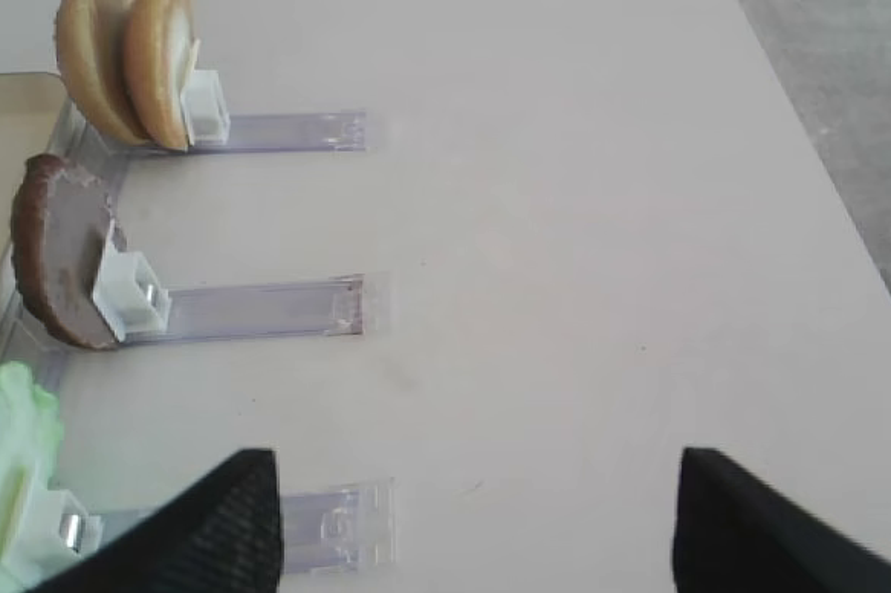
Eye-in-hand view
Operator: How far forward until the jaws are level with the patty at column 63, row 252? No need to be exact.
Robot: 182 mm
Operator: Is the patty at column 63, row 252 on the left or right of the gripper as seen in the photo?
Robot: Left
